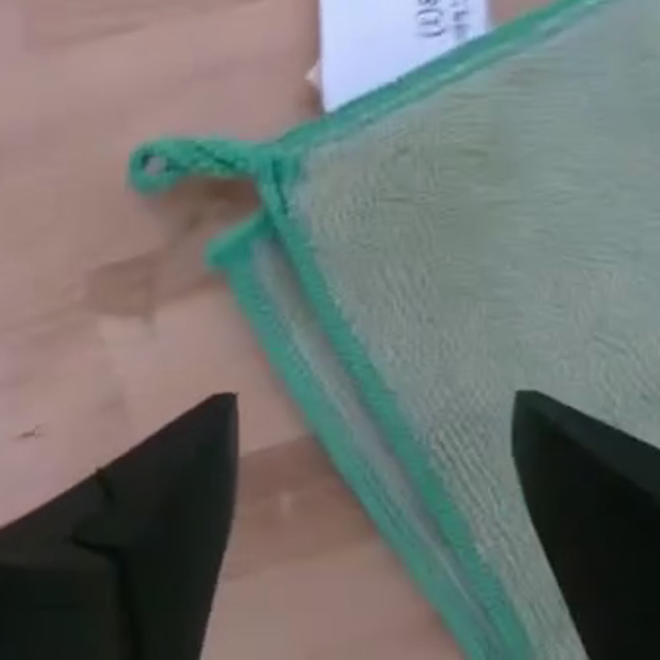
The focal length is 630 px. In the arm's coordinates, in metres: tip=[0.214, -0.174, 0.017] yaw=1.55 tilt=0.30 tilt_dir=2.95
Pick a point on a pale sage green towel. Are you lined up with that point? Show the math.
Pale sage green towel: at (610, 221)
Going straight down, the gripper lands at: (363, 397)
Error right in the picture ≈ 0.054 m
Error up in the picture ≈ 0.038 m
Picture right, in the arm's axes = (cos(yaw), sin(yaw)) = (cos(1.55), sin(1.55)) = (0.021, 1.000)
Picture up, in the arm's axes = (-sin(yaw), cos(yaw)) = (-1.000, 0.021)
Move = error right × picture right + error up × picture up = 0.054 × (0.021, 1.000) + 0.038 × (-1.000, 0.021) = (-0.037, 0.055) m
Target = tip + move = (0.214, -0.174) + (-0.037, 0.055) = (0.177, -0.119) m
Length of the move = √((-0.037)² + 0.055²) = 0.066 m
Lined up (within 0.02 m)? 0.066 ≥ 0.02, so no
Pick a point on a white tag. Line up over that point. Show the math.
White tag: at (405, 8)
Going straight down, the gripper lands at: (363, 397)
Error right in the picture ≈ 0.009 m
Error up in the picture ≈ 0.083 m
Picture right, in the arm's axes = (cos(yaw), sin(yaw)) = (cos(1.55), sin(1.55)) = (0.021, 1.000)
Picture up, in the arm's axes = (-sin(yaw), cos(yaw)) = (-1.000, 0.021)
Move = error right × picture right + error up × picture up = 0.009 × (0.021, 1.000) + 0.083 × (-1.000, 0.021) = (-0.083, 0.011) m
Target = tip + move = (0.214, -0.174) + (-0.083, 0.011) = (0.131, -0.163) m
Length of the move = √((-0.083)² + 0.011²) = 0.084 m
Lined up already (within 0.02 m)? 0.084 ≥ 0.02, so no
